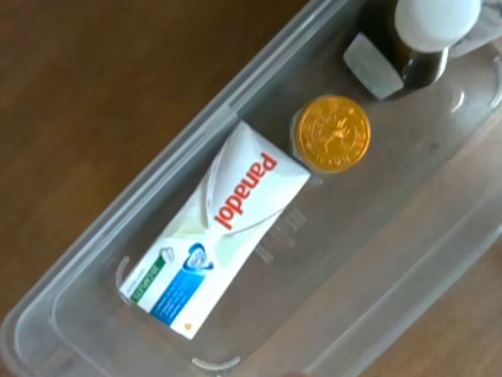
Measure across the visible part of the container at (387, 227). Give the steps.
True size ≈ 19.9 cm
Edge pixels: (234, 80), (445, 291)
Apparent size = √((445 − 234)² + (291 − 80)²) = 298 px
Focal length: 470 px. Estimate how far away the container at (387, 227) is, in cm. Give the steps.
Depth = focal length × true size / apparent size = 470 × 19.9 / 298 = 31.4 cm
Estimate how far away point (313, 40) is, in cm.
29.4
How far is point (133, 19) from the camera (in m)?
0.282
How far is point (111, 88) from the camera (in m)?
0.286
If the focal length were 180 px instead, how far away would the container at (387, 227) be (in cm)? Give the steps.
Depth = focal length × true size / apparent size = 180 × 19.9 / 298 = 12.0 cm
